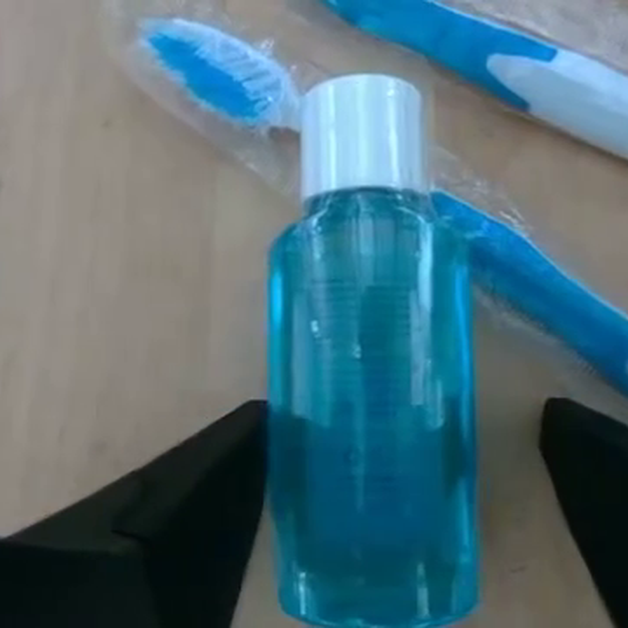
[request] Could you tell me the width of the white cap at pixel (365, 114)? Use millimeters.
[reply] 20
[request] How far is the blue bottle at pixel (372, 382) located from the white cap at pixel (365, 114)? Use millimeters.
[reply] 41
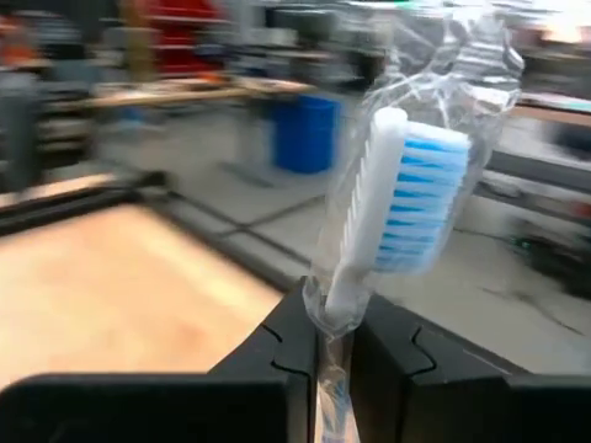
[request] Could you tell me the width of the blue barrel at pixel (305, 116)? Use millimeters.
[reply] 552
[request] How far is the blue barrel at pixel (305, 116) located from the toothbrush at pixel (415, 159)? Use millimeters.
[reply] 3258
